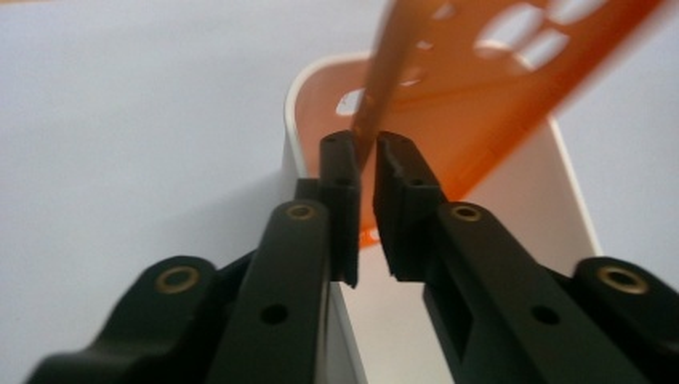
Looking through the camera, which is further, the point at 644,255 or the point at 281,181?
the point at 644,255

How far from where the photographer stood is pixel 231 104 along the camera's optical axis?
0.638ft

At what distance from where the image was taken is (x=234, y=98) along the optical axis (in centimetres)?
19.6

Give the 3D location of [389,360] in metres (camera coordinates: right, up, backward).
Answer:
(0.027, -0.090, -0.185)

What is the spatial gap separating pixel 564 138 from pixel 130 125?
10.80 inches

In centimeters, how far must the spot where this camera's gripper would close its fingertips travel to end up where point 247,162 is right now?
10.0

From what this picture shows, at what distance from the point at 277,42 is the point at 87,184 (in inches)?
5.06

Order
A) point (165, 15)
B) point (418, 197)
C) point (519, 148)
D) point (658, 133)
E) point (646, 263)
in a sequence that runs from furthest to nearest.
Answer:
point (658, 133) > point (646, 263) > point (165, 15) > point (519, 148) > point (418, 197)

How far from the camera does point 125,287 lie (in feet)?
0.541

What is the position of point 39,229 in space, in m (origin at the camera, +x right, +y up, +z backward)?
(-0.141, -0.017, -0.162)

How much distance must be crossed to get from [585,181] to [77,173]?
308mm

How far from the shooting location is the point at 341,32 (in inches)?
8.60

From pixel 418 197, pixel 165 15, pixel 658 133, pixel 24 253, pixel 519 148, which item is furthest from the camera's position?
pixel 658 133

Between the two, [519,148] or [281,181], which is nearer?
[519,148]

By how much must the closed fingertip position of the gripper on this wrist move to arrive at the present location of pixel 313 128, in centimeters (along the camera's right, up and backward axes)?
(-1.6, 2.2, -4.0)

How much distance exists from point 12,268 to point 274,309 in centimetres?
17.3

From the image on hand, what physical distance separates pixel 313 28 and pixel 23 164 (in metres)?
0.169

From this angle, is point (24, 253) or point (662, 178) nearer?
point (24, 253)

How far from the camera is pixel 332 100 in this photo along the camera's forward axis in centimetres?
13.3

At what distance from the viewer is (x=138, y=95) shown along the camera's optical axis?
184 mm

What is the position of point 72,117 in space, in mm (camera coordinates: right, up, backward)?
(-135, 38, -175)

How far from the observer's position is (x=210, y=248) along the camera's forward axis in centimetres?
17.7

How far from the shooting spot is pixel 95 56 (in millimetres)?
183

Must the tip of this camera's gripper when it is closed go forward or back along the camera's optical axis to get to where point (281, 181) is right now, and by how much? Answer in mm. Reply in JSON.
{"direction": "forward", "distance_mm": 83}

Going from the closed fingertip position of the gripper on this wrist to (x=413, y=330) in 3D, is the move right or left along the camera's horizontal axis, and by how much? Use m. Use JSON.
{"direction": "right", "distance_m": 0.036}

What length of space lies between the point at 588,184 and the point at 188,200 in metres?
0.258

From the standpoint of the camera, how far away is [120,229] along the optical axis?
170 millimetres
